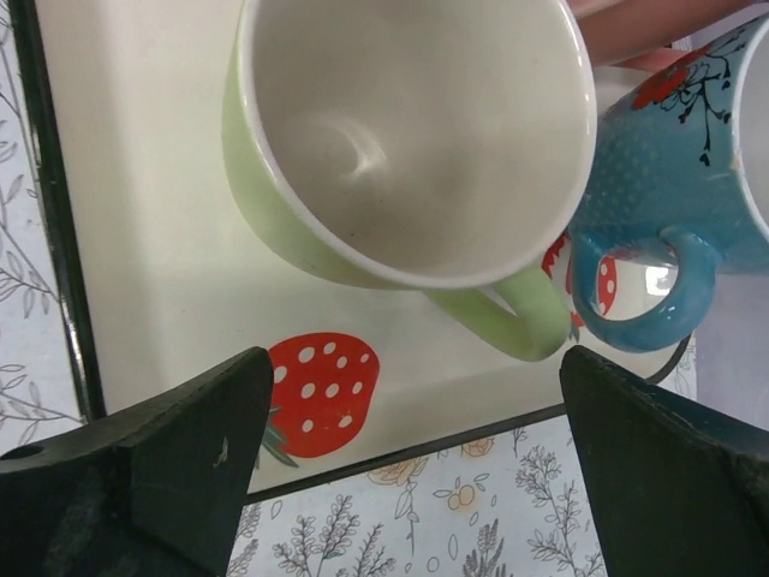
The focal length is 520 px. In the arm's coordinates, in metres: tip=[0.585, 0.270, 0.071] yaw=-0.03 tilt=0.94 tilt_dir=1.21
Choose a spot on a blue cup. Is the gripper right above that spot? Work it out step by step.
Blue cup: at (744, 185)
Going straight down, the gripper lands at: (353, 340)
Offset right in the image ≈ 0.079 m
Offset up in the image ≈ 0.047 m
Image right, in the arm's axes = (cos(yaw), sin(yaw)) = (cos(-0.03), sin(-0.03)) = (1.000, -0.030)
Image up, in the arm's axes = (-sin(yaw), cos(yaw)) = (0.030, 1.000)
Move = offset right × image right + offset up × image up = 0.079 × (1.000, -0.030) + 0.047 × (0.030, 1.000) = (0.080, 0.045) m
New position = tip + move = (0.585, 0.270) + (0.080, 0.045) = (0.665, 0.315) m
Length of the move = √(0.080² + 0.045²) = 0.092 m
Lined up (within 0.02 m)? 0.092 ≥ 0.02, so no
